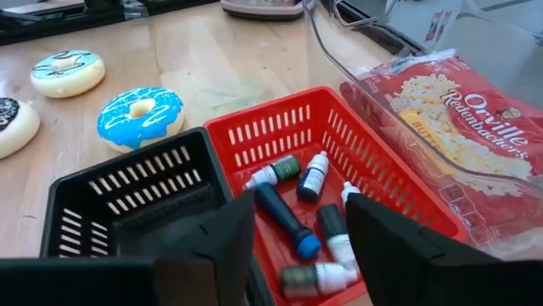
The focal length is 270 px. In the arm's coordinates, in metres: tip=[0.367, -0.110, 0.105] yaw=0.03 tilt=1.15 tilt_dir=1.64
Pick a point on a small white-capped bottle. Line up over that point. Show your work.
Small white-capped bottle: at (317, 280)
Going straight down, the gripper lands at: (299, 283)
Offset right in the image ≈ 0.012 m
Offset up in the image ≈ 0.003 m
Image right, in the arm's axes = (cos(yaw), sin(yaw)) = (cos(0.03), sin(0.03)) = (1.000, 0.030)
Image up, in the arm's axes = (-sin(yaw), cos(yaw)) = (-0.030, 1.000)
Move = offset right × image right + offset up × image up = 0.012 × (1.000, 0.030) + 0.003 × (-0.030, 1.000) = (0.012, 0.003) m
Target = tip + move = (0.367, -0.110) + (0.012, 0.003) = (0.379, -0.107) m
Length of the move = √(0.012² + 0.003²) = 0.012 m
Lined up before the move (within 0.02 m)? 0.012 < 0.02, so yes
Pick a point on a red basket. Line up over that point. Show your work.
Red basket: at (306, 123)
Going straight down, the gripper lands at: (299, 283)
Offset right in the image ≈ 0.015 m
Offset up in the image ≈ 0.133 m
Image right, in the arm's axes = (cos(yaw), sin(yaw)) = (cos(0.03), sin(0.03)) = (1.000, 0.030)
Image up, in the arm's axes = (-sin(yaw), cos(yaw)) = (-0.030, 1.000)
Move = offset right × image right + offset up × image up = 0.015 × (1.000, 0.030) + 0.133 × (-0.030, 1.000) = (0.011, 0.133) m
Target = tip + move = (0.367, -0.110) + (0.011, 0.133) = (0.378, 0.023) m
Length of the move = √(0.011² + 0.133²) = 0.133 m
Lined up before the move (within 0.02 m)? 0.133 ≥ 0.02, so no
